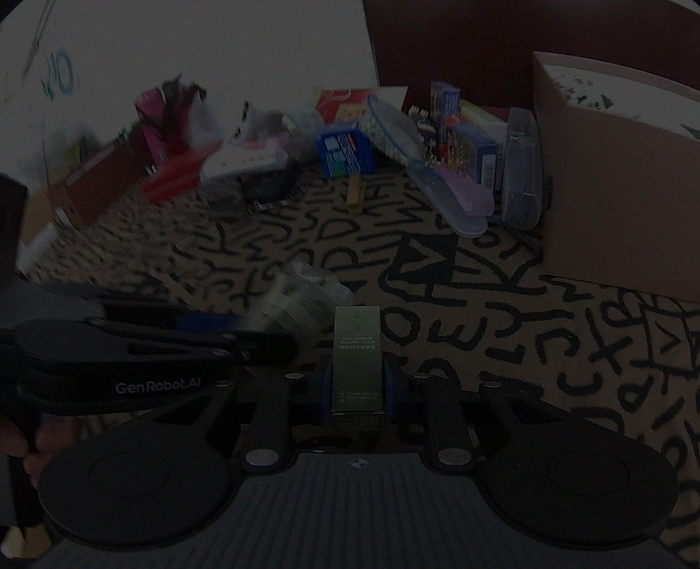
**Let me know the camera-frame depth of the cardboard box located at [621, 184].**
12.8 cm.

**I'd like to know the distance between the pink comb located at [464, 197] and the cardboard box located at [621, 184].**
13.3 cm.

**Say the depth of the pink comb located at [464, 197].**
24.7 cm.

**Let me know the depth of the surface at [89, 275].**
33.7 cm.

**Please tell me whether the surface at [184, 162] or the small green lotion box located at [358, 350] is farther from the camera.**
The surface at [184, 162].

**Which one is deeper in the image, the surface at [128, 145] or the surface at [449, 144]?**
The surface at [128, 145].

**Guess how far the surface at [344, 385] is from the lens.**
11.8 cm.

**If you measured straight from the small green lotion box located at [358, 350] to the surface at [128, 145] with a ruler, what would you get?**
70.5 cm.

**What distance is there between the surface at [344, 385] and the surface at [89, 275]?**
43.0 cm.

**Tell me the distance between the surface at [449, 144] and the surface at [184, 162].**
39.9 cm.

